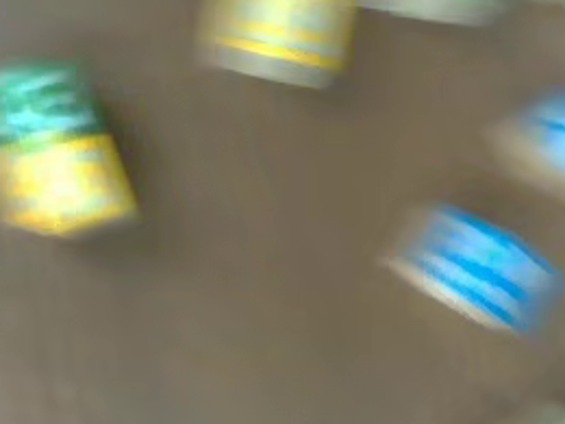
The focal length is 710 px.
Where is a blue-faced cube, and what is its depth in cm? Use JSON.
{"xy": [466, 259], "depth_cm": 28.7}
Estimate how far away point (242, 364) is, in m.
0.30
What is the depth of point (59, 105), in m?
0.27
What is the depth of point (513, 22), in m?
0.34
